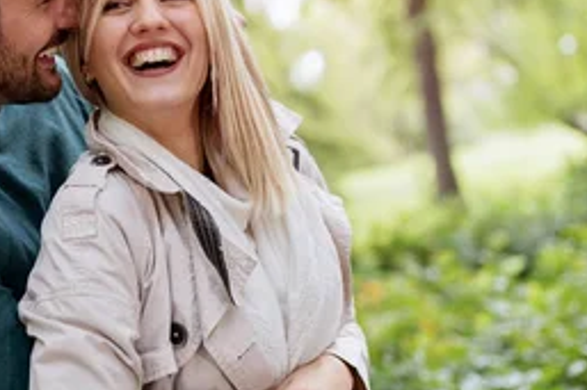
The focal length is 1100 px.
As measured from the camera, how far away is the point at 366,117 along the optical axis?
2558 cm

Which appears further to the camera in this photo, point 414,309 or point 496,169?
point 496,169

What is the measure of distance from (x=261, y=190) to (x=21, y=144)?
0.48m

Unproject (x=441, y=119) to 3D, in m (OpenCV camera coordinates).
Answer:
(1.94, -0.99, 14.66)

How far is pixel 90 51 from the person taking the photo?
5.99ft

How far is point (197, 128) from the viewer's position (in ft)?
6.29

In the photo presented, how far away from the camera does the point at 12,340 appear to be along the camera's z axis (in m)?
1.65

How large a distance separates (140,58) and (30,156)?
13.9 inches

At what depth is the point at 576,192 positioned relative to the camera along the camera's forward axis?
10969 millimetres

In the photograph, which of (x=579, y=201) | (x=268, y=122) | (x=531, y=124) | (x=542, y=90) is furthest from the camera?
(x=531, y=124)

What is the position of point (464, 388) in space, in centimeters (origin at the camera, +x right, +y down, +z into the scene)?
(67, 76, 439)

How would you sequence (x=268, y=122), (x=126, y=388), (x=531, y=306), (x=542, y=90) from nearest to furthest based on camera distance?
1. (x=126, y=388)
2. (x=268, y=122)
3. (x=531, y=306)
4. (x=542, y=90)

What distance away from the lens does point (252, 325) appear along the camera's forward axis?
1728mm

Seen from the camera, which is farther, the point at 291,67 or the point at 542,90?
the point at 542,90

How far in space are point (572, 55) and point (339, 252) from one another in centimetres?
2729

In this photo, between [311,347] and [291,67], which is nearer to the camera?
[311,347]

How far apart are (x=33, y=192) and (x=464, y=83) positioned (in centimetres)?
2613

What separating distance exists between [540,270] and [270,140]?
5.85m

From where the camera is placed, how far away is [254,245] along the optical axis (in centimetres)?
180

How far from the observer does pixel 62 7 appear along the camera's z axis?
6.08 feet

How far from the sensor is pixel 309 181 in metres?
2.08

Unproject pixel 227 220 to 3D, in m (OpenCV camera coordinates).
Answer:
(-0.11, 0.04, 1.75)

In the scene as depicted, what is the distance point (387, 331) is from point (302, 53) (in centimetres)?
1128
